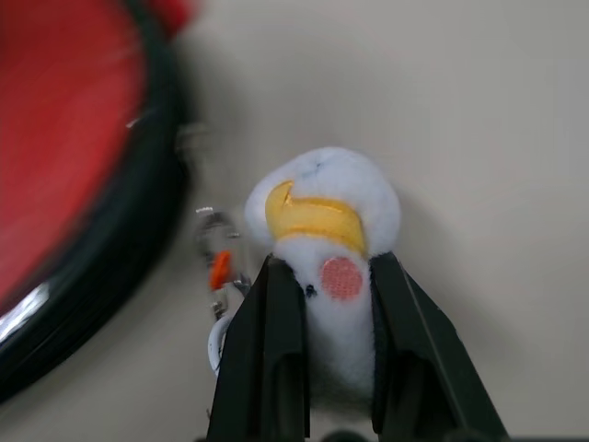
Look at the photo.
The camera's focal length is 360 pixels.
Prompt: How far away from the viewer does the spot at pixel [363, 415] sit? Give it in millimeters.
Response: 70

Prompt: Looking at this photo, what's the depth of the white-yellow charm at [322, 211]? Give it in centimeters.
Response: 7.7

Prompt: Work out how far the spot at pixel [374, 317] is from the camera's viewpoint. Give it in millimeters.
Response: 67

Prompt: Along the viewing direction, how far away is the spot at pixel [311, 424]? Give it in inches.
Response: 2.8

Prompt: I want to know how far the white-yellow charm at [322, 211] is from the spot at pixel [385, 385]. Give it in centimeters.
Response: 3.5

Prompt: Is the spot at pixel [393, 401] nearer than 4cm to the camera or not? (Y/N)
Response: N

